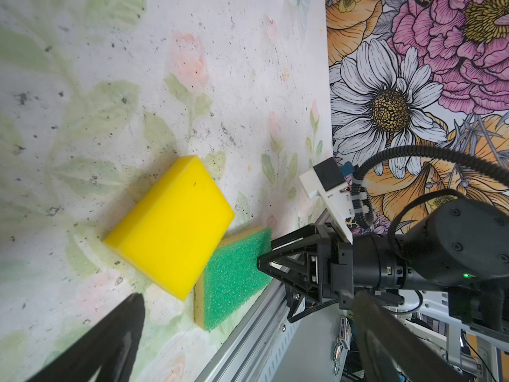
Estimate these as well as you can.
Along the tool's pointing axis, how far past the tip is the yellow sponge @ (167, 247)?
5.6 cm
If I wanted my jaws lined up with the yellow sponge @ (167, 247), how far would I slide sideways?
6.0 cm to the left
